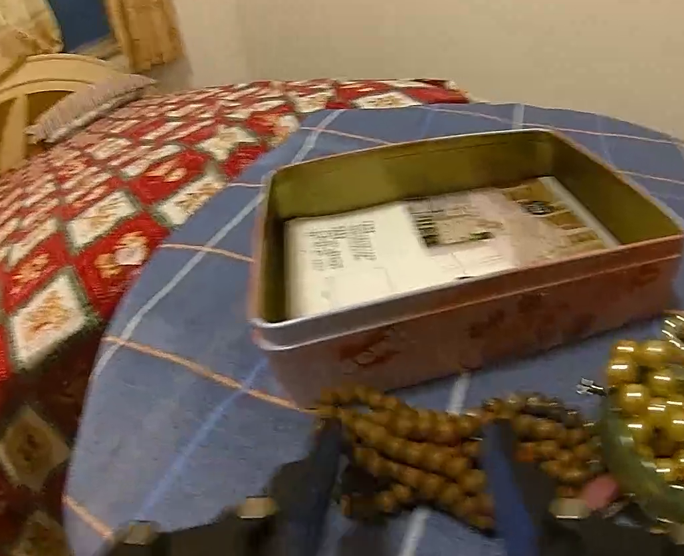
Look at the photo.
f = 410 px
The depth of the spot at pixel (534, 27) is 43.1 inches.
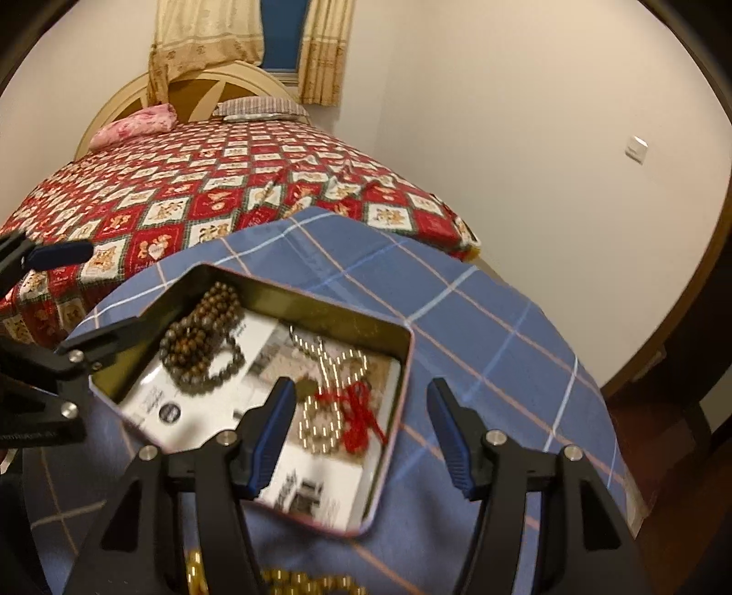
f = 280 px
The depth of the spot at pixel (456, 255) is 20.6 inches.
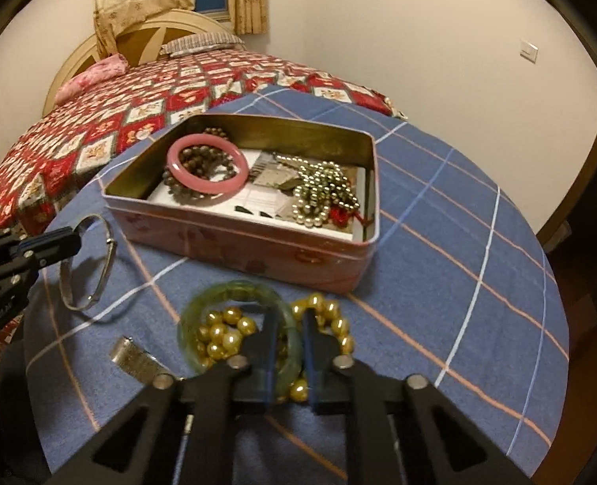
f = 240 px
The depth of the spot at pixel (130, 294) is 5.4 inches.
